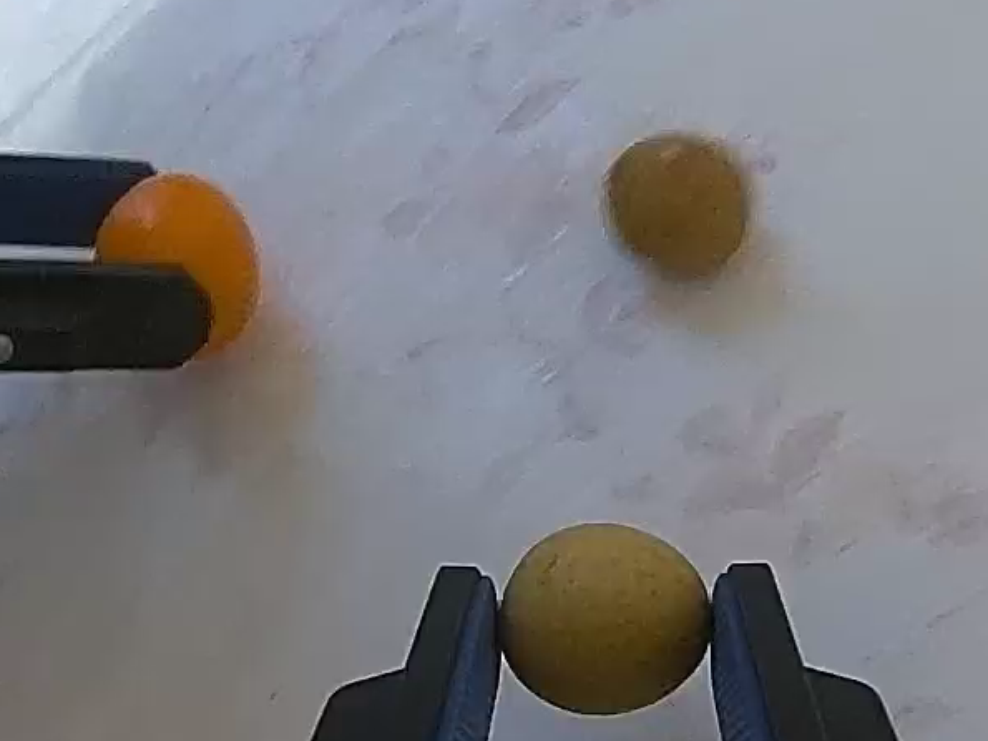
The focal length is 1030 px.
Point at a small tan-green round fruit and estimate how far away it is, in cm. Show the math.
Position in the image: (603, 618)
Edges: (606, 524), (606, 716)
Size in the image = 716 − 524 = 192 px
Physical size ≈ 2.3 cm
Distance = focal length × physical size / size in the image = 1030 × 2.3 / 192 = 12.3 cm
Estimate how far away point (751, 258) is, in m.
0.175
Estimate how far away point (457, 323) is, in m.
0.186
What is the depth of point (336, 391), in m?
0.187
